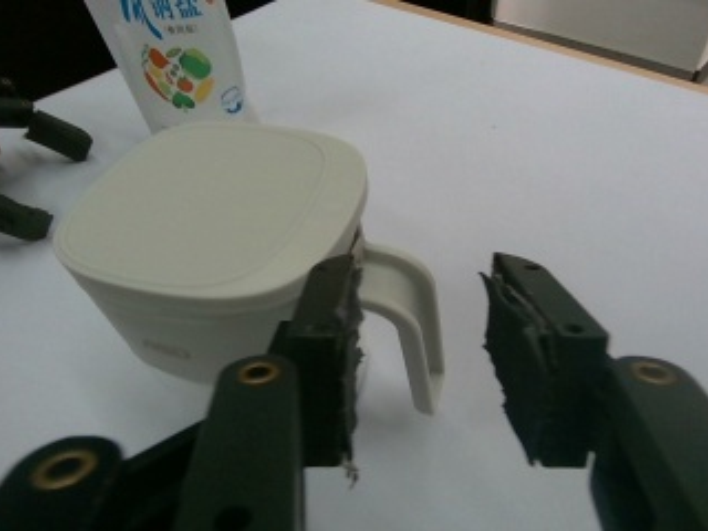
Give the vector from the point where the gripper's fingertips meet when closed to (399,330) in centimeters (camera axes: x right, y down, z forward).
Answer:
(-0.1, 1.4, 3.7)

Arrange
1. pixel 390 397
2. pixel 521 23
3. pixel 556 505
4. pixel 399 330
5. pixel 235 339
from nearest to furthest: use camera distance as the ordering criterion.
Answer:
1. pixel 235 339
2. pixel 399 330
3. pixel 556 505
4. pixel 390 397
5. pixel 521 23

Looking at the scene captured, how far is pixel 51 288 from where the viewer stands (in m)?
0.294

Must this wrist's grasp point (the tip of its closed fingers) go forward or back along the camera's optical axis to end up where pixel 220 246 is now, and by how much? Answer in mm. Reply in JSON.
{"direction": "forward", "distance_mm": 24}

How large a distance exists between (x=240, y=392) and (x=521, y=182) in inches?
10.94

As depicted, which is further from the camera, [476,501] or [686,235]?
[686,235]

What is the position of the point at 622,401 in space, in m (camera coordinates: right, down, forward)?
(0.037, 0.019, 0.064)

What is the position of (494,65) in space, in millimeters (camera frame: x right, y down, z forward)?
(123, -175, 411)

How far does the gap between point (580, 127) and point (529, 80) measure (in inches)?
2.92

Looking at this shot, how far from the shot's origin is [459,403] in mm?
213

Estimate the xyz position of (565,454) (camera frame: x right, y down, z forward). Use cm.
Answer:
(3.4, 3.0, 7.5)

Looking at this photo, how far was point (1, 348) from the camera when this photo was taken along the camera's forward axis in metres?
0.268

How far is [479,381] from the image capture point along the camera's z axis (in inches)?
8.61

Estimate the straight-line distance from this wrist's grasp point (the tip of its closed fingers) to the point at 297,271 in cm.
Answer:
3.3

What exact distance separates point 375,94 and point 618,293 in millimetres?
254

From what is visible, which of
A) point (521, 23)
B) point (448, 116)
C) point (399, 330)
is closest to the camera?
point (399, 330)

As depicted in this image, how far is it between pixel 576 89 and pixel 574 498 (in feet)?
1.024

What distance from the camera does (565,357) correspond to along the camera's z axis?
7.1cm

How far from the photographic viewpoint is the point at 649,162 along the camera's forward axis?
0.303m

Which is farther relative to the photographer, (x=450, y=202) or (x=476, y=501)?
(x=450, y=202)

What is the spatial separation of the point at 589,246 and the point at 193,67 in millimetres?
275

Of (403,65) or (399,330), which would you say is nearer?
(399,330)

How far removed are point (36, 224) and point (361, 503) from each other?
0.883 feet

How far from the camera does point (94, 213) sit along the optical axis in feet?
0.494

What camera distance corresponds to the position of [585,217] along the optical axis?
277 millimetres

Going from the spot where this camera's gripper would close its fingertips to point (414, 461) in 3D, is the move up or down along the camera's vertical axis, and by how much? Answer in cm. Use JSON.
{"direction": "down", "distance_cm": 7.5}

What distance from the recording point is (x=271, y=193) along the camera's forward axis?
15.0 cm
